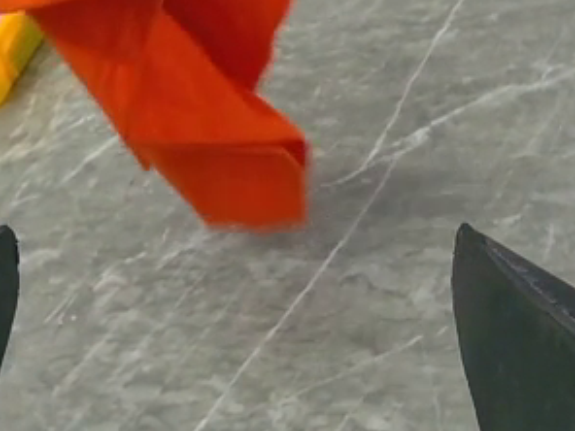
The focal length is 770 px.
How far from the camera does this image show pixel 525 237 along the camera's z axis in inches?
19.09

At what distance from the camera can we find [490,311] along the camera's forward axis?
12.6cm

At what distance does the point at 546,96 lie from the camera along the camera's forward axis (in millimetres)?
557

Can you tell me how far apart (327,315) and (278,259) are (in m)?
0.06

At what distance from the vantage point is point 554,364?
0.10 meters

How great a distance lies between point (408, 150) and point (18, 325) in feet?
1.02

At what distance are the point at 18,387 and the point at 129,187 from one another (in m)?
0.18

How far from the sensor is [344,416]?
1.452 ft

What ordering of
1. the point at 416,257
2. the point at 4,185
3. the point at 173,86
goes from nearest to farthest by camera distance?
the point at 173,86
the point at 416,257
the point at 4,185

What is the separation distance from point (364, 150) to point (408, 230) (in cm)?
8.6

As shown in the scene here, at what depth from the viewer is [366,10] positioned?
686 millimetres

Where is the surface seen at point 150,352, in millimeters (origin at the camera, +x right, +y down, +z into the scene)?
(-90, 89, 507)

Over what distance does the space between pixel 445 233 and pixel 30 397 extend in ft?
0.97

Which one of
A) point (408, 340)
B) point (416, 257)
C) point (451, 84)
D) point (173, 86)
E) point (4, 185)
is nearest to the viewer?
point (173, 86)

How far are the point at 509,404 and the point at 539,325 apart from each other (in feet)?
0.06

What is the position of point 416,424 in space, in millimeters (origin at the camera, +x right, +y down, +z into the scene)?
(70, 113, 429)

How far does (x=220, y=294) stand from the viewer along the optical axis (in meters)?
0.52

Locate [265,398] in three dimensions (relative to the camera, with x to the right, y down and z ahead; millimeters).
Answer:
(-14, 108, 464)

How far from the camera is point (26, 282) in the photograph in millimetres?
583

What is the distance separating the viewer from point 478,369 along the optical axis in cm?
13.3

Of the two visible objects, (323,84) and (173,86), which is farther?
(323,84)

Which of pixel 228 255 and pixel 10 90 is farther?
pixel 10 90

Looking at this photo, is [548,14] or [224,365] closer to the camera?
[224,365]
